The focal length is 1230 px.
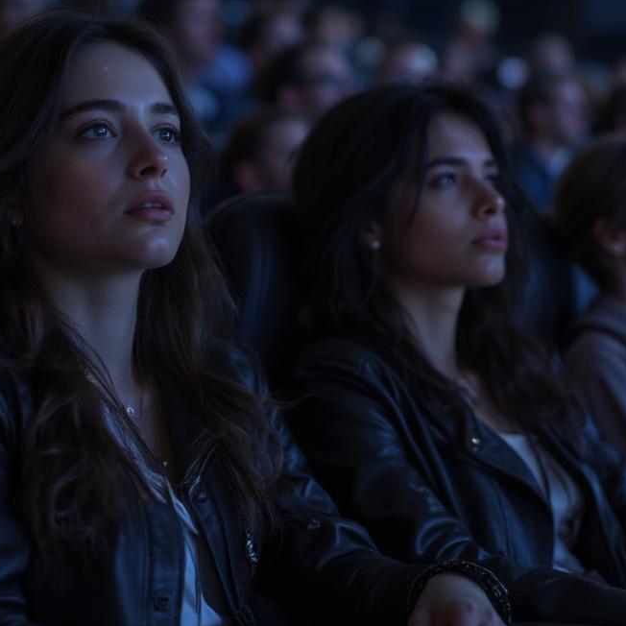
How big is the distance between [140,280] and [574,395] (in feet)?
2.75

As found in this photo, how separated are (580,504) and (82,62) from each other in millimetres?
1063

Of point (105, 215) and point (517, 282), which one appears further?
point (517, 282)

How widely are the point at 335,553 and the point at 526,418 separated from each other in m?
0.55

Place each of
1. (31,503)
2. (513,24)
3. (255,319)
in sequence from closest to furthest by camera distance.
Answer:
(31,503) < (255,319) < (513,24)

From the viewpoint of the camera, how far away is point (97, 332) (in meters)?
1.57

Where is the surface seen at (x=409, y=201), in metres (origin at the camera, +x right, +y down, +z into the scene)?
(0.16, -0.18, 2.01)

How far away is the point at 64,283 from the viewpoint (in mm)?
1565

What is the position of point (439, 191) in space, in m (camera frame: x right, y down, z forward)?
(0.21, -0.20, 2.02)

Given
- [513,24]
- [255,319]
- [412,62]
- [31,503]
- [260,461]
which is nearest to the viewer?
[31,503]

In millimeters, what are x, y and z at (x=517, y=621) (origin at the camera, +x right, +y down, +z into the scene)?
(262, 396, 1577)

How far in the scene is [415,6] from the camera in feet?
44.6

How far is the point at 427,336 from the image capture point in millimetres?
2065

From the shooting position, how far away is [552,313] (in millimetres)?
2510

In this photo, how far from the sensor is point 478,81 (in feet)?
22.0

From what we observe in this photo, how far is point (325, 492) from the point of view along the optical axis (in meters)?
1.70

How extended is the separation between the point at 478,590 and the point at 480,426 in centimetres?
50

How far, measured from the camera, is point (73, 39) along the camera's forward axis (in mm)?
1537

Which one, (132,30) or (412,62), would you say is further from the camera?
(412,62)

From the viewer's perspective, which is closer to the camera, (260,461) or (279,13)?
(260,461)

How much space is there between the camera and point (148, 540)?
137 centimetres

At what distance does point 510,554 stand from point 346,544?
355mm

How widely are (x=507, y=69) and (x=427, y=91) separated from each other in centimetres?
492
